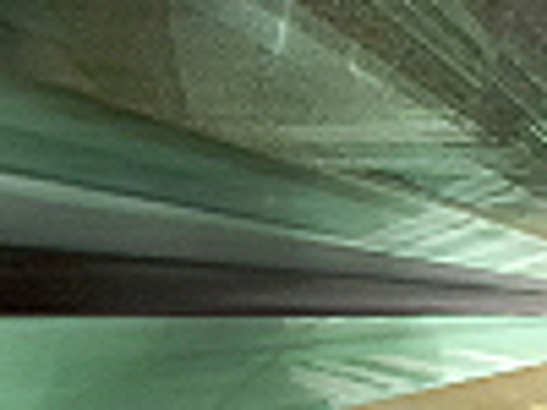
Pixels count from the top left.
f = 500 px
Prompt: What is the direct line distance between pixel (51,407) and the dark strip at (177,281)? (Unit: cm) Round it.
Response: about 4 cm

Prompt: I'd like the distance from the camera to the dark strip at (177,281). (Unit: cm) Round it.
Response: about 14 cm

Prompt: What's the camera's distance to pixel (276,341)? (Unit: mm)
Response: about 161 mm

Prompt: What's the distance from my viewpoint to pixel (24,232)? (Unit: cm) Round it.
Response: about 12 cm

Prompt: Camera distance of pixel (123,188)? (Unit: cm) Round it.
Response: about 14 cm

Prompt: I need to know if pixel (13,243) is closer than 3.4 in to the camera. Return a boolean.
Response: false

